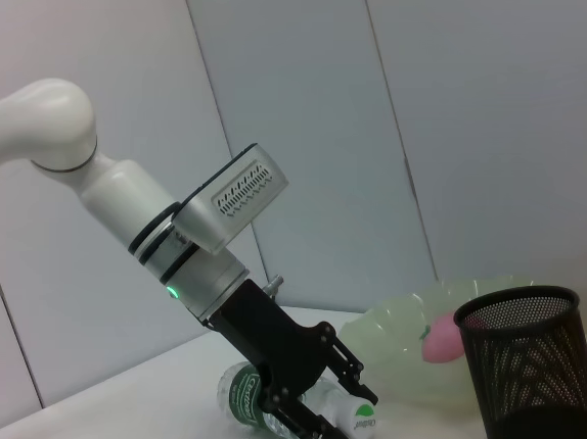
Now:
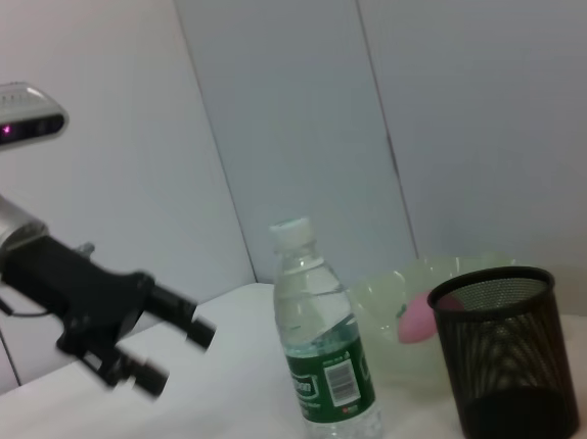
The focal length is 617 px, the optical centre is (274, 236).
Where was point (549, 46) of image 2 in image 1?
[564, 72]
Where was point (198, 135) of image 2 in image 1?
[216, 162]
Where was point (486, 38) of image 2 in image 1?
[501, 65]
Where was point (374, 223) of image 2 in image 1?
[392, 246]
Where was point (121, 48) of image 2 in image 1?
[141, 79]
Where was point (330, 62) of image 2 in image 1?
[347, 90]
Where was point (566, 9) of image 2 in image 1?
[580, 36]
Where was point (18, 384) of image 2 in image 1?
[42, 406]
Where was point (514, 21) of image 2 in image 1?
[529, 49]
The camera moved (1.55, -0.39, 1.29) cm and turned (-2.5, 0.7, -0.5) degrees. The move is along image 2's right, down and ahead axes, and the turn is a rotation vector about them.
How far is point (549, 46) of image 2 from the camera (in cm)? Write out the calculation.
In image 1: (564, 72)
Lens distortion: small
Corrected for the turn = (564, 72) rotated by (2.5, -0.7, 0.5) degrees = (560, 46)
Disparity in x = 560 - 549 = 11 px
Pixels from centre = 560 - 274 = 286 px
Depth = (focal length * move right - pixels from centre * move ahead) / disparity = (617 * 1.55 - 286 * 1.29) / 11 = (956.35 - 368.94) / 11 = 587.41 / 11 = 53.4 cm
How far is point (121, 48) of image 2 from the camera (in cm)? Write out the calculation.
In image 1: (141, 79)
Lens distortion: small
Corrected for the turn = (141, 79) rotated by (2.5, -0.7, 0.5) degrees = (133, 48)
Disparity in x = 133 - 121 = 12 px
Pixels from centre = 133 - 274 = -141 px
Depth = (focal length * move right - pixels from centre * move ahead) / disparity = (617 * 1.55 - (-141) * 1.29) / 12 = (956.35 - (-181.89)) / 12 = 1138.24 / 12 = 94.9 cm
